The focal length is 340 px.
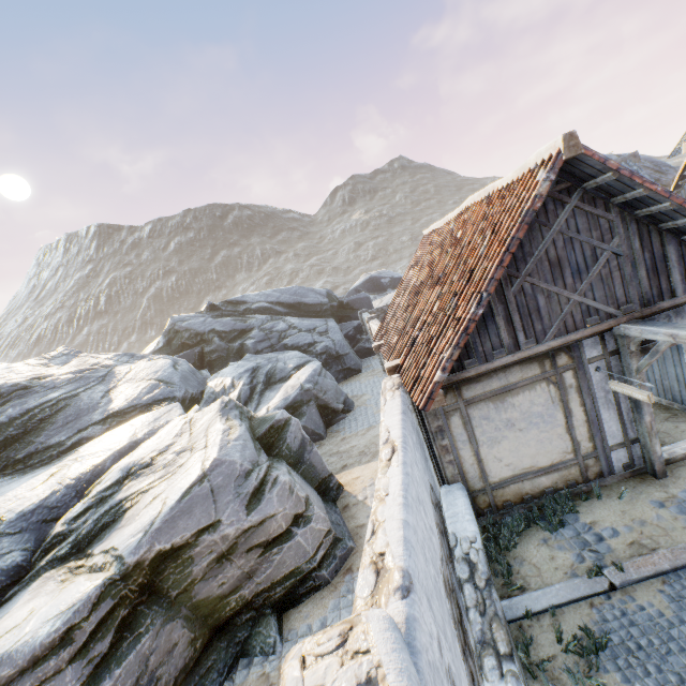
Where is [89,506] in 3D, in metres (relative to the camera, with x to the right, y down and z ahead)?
(-5.28, 3.40, 7.14)

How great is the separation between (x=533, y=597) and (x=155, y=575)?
18.6 feet

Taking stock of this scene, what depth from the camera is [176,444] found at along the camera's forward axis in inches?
309

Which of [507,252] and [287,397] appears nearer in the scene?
[507,252]

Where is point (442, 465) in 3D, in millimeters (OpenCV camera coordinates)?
(1855, 2296, 6418)

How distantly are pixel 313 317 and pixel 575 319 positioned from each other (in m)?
20.6

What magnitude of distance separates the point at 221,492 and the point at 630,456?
24.7 ft

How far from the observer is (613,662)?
3996 mm

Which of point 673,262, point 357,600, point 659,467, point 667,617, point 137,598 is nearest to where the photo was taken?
point 357,600

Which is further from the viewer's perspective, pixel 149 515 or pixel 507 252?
pixel 149 515

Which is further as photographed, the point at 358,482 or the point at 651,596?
the point at 358,482

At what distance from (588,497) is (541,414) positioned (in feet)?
5.51

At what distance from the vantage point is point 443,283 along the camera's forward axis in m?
7.20

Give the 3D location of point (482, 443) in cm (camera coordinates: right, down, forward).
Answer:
(259, 186, 636)

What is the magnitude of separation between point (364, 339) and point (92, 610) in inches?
812

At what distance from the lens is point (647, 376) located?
328 inches

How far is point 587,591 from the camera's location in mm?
4770

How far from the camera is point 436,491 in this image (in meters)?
6.44

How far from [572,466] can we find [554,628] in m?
2.96

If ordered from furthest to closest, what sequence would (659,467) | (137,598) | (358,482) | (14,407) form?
(14,407) → (358,482) → (659,467) → (137,598)

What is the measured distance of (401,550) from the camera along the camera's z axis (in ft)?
8.96

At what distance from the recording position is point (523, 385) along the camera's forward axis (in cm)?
617

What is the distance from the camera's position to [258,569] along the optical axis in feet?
19.6
